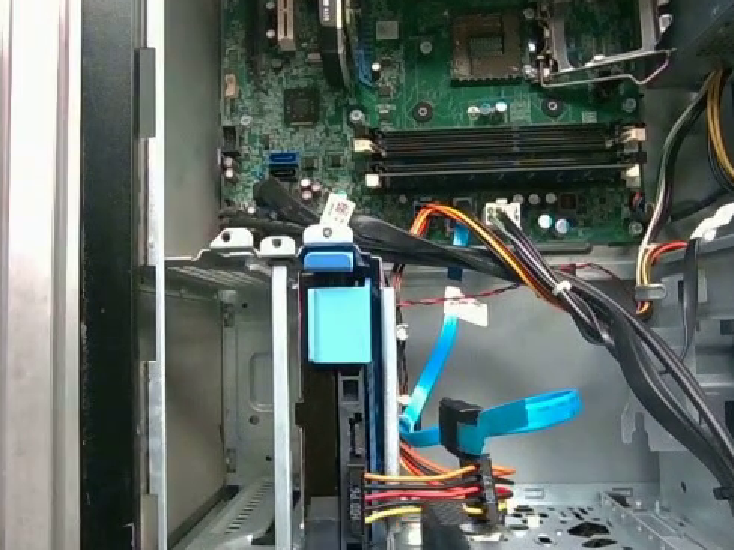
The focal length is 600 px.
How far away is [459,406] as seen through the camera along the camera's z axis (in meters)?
0.232

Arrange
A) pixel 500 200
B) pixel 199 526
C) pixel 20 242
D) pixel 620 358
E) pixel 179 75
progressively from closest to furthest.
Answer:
pixel 620 358
pixel 199 526
pixel 179 75
pixel 500 200
pixel 20 242

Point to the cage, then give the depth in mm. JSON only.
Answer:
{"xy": [218, 379], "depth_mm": 352}

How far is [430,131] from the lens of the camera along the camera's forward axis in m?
0.352

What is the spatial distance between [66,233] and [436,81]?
0.254 metres

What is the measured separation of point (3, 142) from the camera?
38.8 cm

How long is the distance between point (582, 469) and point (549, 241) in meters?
0.138

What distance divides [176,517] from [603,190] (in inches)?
11.29

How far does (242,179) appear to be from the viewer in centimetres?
36.0

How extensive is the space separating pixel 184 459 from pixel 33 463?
15.7 cm

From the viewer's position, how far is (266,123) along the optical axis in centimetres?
36.4

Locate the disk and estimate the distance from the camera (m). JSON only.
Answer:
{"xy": [339, 332], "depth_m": 0.208}

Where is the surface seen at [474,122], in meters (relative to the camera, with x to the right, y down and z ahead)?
(0.063, -0.090, 0.358)

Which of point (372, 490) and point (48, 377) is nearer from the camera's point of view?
point (372, 490)

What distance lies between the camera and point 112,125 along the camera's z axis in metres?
0.201

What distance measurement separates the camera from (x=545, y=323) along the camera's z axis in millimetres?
365

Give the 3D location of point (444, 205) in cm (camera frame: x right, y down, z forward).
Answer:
(4.4, -4.0, 34.7)

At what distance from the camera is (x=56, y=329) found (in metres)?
0.375

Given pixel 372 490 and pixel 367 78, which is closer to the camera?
pixel 372 490
